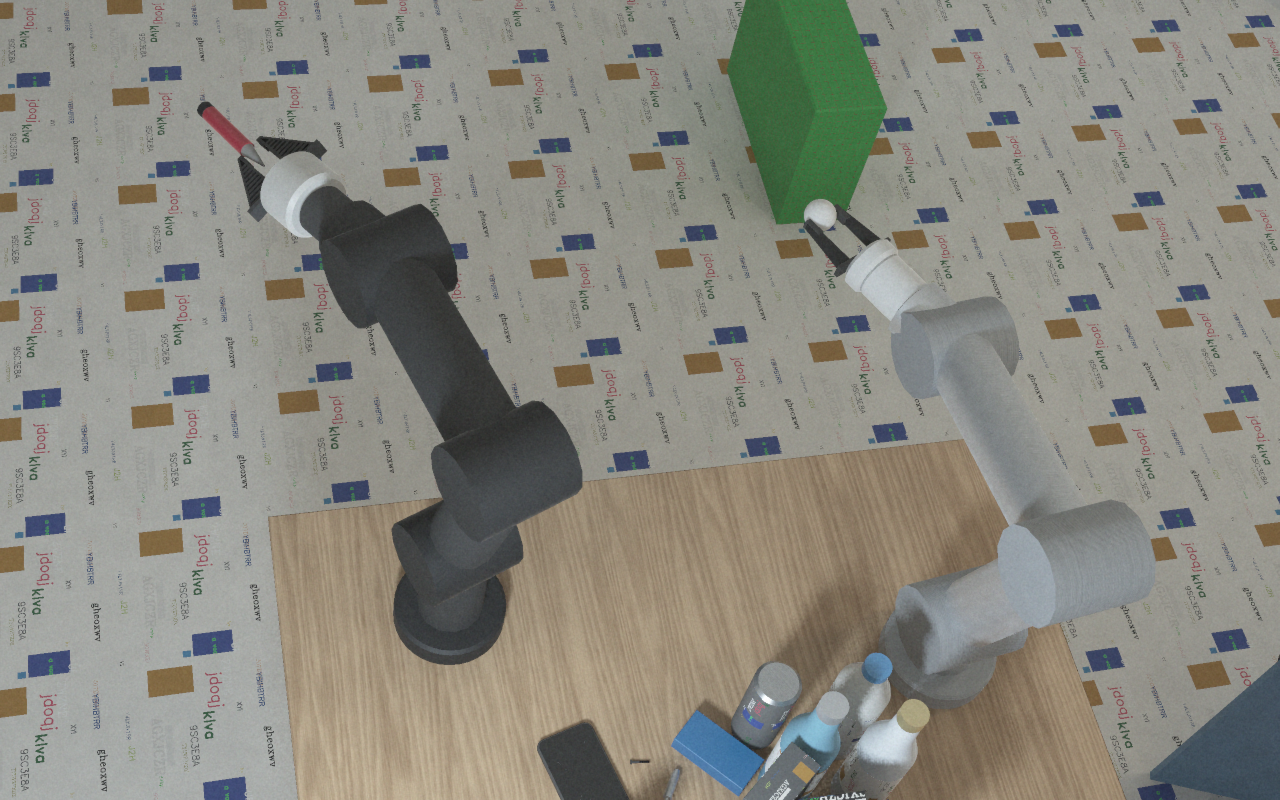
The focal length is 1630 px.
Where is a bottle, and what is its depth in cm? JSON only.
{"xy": [882, 754], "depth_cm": 169.7}
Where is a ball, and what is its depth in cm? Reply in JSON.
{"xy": [821, 213], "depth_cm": 198.1}
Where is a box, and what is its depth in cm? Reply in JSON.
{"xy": [717, 753], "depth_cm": 181.3}
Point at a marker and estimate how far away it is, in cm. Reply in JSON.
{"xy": [228, 132], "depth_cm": 179.2}
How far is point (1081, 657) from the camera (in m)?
3.024
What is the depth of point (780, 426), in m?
3.205
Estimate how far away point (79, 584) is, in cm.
280.7
